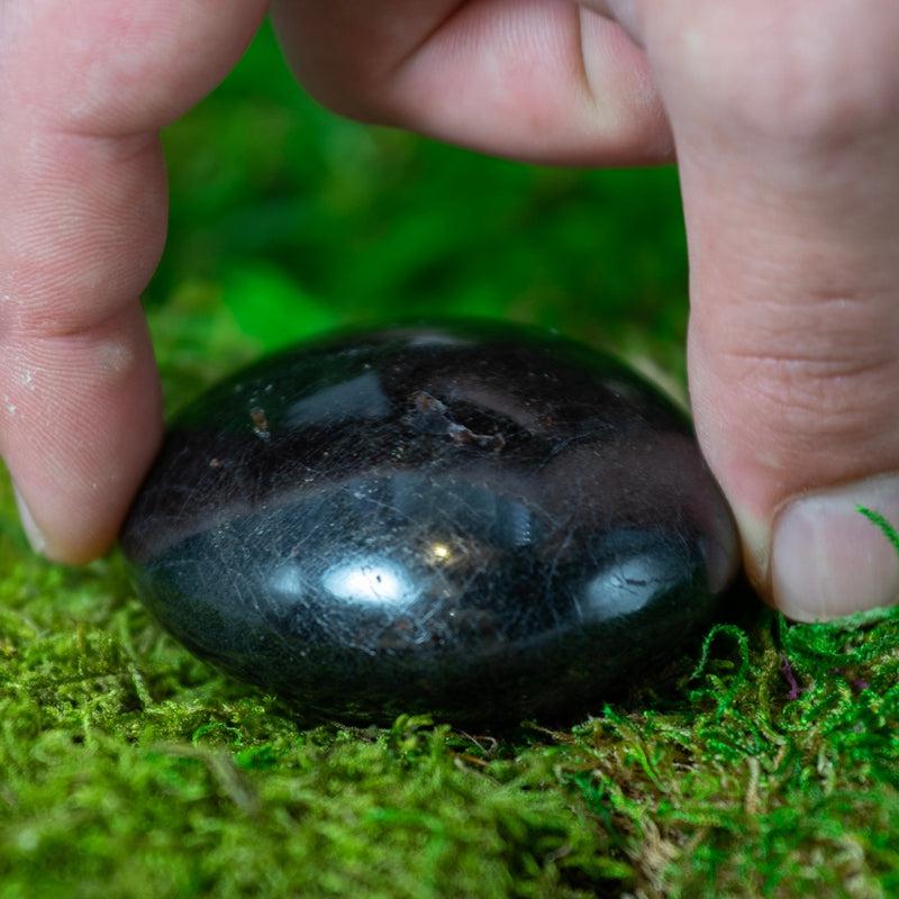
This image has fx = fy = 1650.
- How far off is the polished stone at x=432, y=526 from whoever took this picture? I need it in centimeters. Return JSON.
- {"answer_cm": 16.7}
